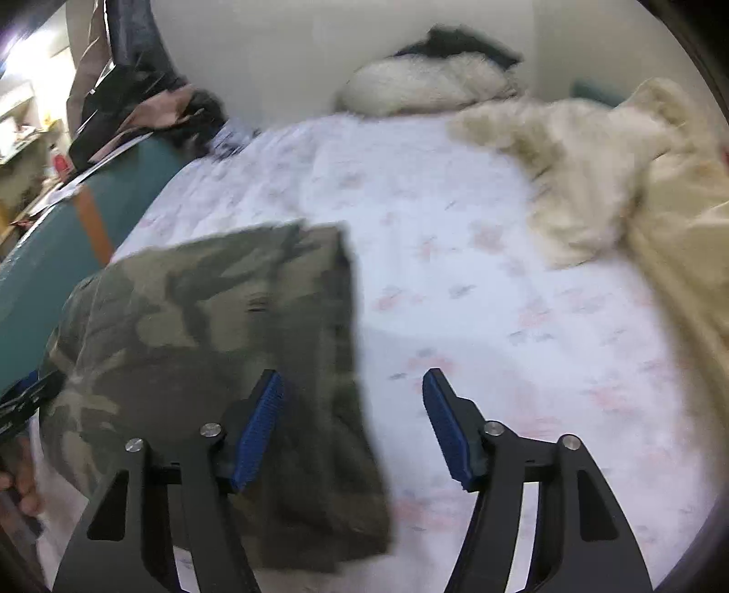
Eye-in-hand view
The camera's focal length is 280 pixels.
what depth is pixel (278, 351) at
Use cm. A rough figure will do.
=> 12 centimeters
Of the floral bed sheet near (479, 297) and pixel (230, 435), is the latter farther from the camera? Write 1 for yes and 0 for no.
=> 0
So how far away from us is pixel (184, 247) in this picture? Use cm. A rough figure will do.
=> 16 centimeters
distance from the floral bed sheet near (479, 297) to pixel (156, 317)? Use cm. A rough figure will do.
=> 26 centimeters
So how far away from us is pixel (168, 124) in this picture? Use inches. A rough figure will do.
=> 22 inches
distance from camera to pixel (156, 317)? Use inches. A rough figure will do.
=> 5 inches
